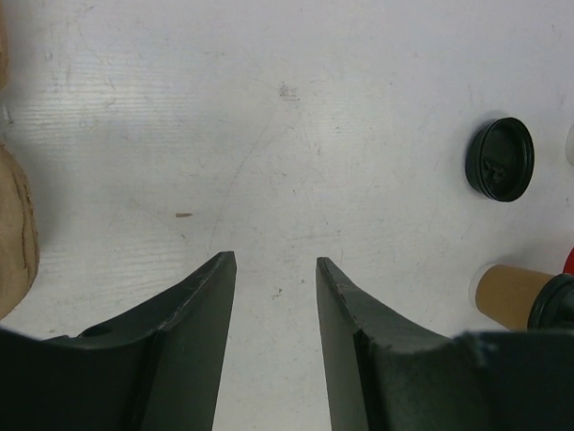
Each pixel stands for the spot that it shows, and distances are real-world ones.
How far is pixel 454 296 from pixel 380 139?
22.6cm

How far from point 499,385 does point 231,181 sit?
10.89 inches

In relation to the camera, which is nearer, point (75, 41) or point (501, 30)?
point (75, 41)

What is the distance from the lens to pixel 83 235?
0.845 ft

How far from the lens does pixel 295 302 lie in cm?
34.6

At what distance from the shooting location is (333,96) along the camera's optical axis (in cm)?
32.1

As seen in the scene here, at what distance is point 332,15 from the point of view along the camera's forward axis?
306 mm

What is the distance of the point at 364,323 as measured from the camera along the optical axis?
0.080 meters

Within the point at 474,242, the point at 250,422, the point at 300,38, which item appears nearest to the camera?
the point at 300,38

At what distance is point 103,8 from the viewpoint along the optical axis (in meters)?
0.237

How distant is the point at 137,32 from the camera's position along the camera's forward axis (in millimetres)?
248

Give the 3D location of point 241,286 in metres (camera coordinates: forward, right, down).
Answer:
(0.319, -0.039, 0.061)

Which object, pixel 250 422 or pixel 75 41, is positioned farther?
pixel 250 422

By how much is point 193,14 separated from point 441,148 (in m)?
0.271

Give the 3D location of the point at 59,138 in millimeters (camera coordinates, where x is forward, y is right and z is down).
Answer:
(240, -149, -50)

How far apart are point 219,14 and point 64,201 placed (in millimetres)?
172

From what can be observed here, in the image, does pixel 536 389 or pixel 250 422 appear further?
pixel 250 422

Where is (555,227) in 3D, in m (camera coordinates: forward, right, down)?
(0.511, 0.376, 0.016)

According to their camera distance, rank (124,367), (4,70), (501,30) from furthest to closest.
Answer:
(501,30) > (4,70) > (124,367)

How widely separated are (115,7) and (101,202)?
12.9 cm

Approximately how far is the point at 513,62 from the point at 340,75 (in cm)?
23.1

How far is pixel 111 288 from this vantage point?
273mm

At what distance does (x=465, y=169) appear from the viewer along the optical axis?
410 mm
